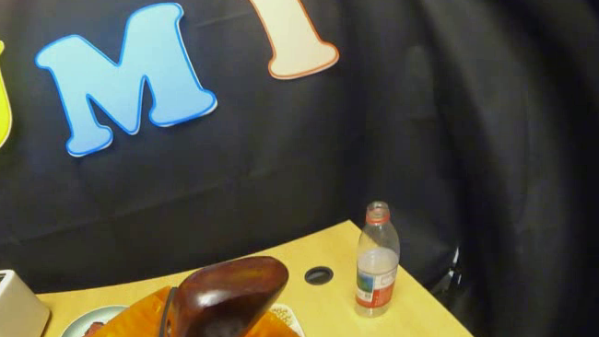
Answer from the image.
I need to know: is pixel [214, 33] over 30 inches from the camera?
no

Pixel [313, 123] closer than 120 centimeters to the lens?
yes

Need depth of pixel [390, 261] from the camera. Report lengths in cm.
Estimated at 35.6 centimeters.

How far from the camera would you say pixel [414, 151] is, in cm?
67.1 centimeters, roughly.

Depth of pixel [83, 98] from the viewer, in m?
Close to 0.447 meters.

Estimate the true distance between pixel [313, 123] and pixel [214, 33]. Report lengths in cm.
Just about 28.7 centimeters.

